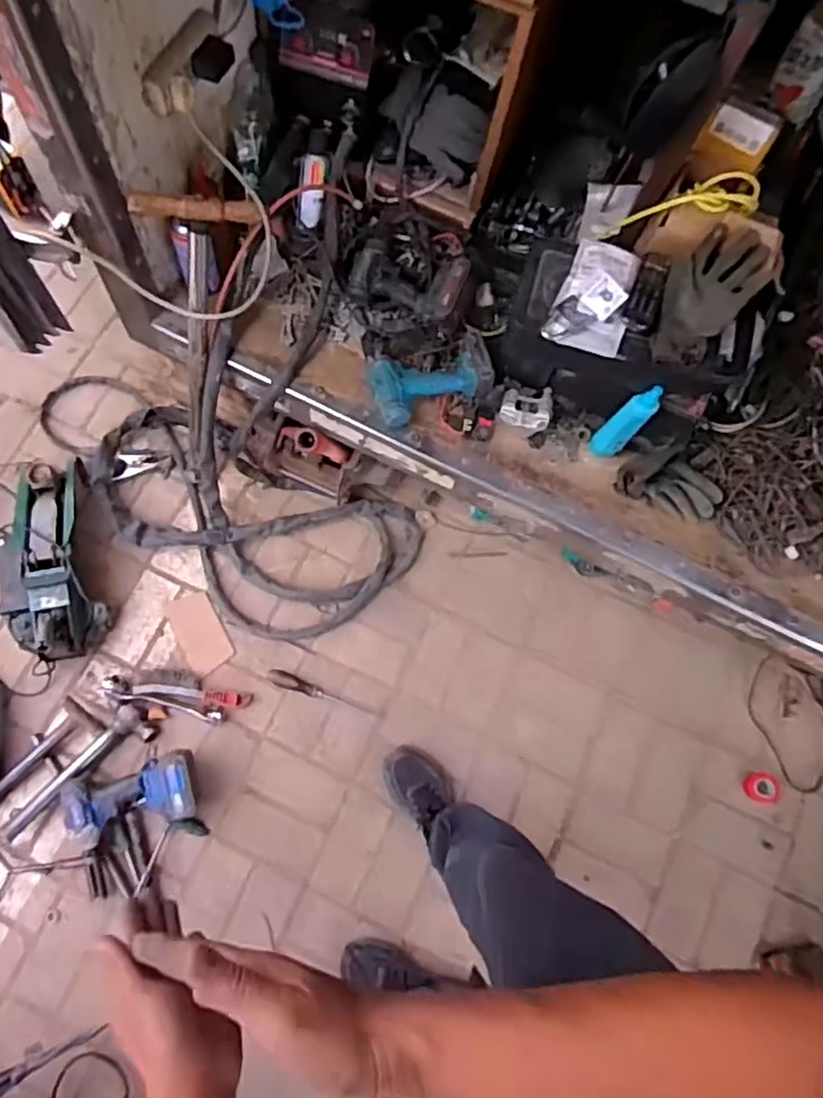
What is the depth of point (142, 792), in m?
1.187
